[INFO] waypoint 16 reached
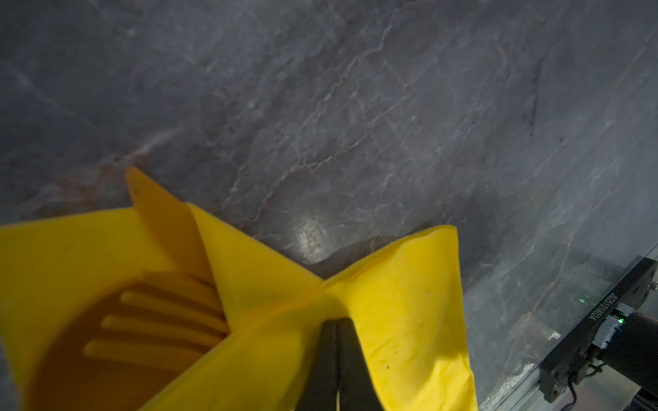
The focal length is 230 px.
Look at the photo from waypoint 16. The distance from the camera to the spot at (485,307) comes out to 15.6 cm.
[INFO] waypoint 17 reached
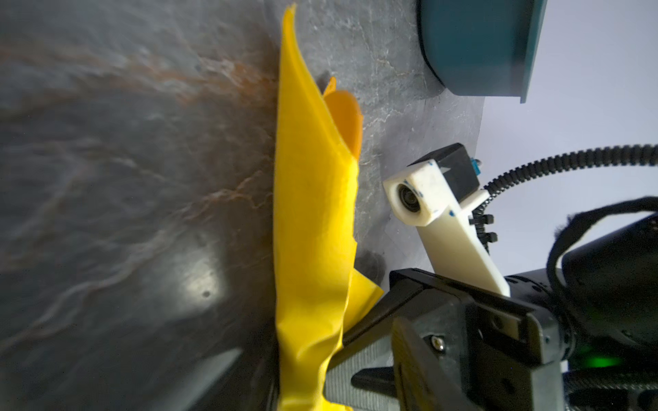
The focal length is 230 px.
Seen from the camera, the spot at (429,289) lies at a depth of 13.5 cm.
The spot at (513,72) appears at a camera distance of 14.4 cm.
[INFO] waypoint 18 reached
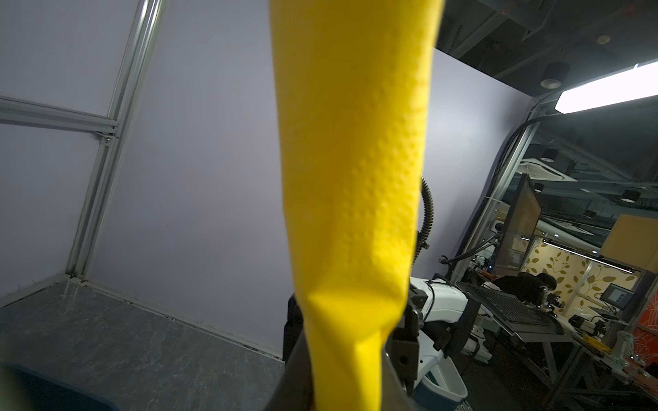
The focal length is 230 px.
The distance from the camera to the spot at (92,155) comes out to 58.7 cm.
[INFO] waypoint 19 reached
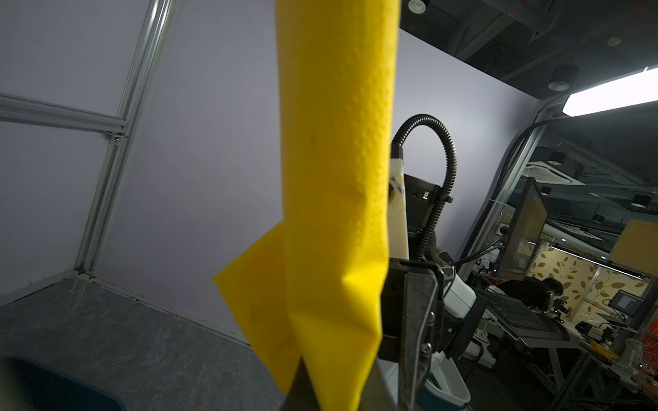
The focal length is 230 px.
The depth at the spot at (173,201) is 65.6 cm.
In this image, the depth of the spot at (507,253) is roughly 54.4 cm.
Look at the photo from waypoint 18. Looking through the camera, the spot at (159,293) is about 67.4 cm away.
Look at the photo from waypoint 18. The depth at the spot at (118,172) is 63.0 cm.
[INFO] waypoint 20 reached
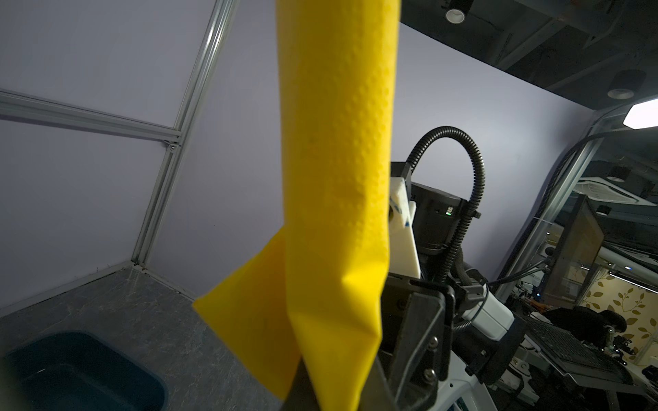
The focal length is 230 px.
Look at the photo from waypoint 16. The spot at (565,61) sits 11.9 cm from the camera.
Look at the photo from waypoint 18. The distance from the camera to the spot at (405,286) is 6.4 cm.
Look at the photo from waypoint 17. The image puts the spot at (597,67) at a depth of 40.9 cm.
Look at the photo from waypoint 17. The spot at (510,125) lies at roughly 48.2 cm from the camera.
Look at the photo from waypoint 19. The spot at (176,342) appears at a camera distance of 57.0 cm.
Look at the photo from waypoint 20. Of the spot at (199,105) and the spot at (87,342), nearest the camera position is the spot at (87,342).
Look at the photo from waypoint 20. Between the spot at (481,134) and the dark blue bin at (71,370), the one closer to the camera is the dark blue bin at (71,370).
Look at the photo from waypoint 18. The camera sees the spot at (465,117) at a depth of 66.2 cm.
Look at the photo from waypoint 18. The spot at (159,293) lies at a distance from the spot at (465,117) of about 100.6 cm.
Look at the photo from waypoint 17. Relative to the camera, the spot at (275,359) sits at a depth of 8.6 cm.
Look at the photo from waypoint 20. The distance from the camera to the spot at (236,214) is 71.3 cm.
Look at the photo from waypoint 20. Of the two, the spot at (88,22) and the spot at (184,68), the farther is the spot at (184,68).
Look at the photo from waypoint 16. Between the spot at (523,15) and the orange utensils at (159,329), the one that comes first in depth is the orange utensils at (159,329).
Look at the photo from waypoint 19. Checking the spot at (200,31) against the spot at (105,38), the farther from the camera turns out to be the spot at (200,31).
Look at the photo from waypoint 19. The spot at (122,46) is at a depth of 54.6 cm.
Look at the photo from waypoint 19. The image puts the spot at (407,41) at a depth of 62.6 cm.
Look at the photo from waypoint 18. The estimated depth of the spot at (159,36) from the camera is 59.4 cm.
